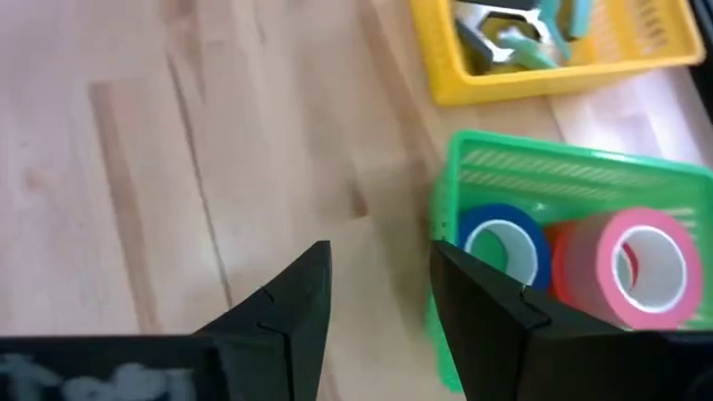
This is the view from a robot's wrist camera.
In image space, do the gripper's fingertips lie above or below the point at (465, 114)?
Below.
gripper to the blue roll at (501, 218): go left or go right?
right
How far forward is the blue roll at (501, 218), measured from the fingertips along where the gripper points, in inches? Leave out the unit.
3.2
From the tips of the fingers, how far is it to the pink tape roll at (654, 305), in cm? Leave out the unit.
15.2
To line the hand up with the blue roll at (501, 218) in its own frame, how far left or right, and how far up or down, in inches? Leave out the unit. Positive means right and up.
[2.7, -0.8]
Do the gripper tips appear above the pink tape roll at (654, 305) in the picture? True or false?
True.
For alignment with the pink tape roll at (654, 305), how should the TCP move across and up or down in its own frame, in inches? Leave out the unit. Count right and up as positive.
[5.3, -2.1]
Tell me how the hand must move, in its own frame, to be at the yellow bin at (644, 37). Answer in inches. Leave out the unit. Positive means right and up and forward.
[6.6, 2.8, 5.8]
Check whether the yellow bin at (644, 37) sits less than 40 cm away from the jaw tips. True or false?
True.
